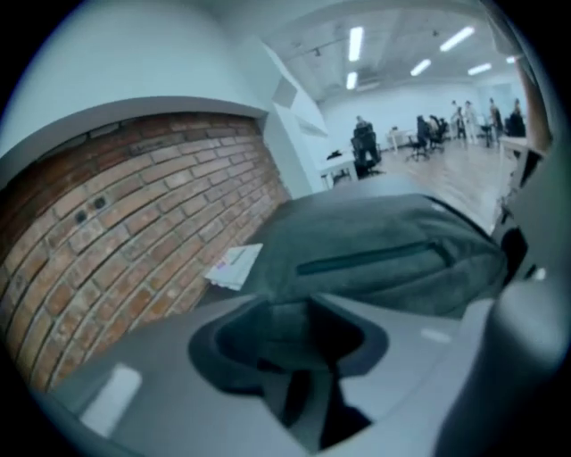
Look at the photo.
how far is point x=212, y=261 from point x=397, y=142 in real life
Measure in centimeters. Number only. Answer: 583.3
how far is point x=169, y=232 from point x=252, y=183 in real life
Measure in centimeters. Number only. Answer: 51.0
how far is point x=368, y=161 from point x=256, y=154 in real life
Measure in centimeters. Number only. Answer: 239.0
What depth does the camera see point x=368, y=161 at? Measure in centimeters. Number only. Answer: 219.2
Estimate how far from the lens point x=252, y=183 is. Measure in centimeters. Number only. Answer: 74.3
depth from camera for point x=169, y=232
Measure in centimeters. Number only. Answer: 35.7
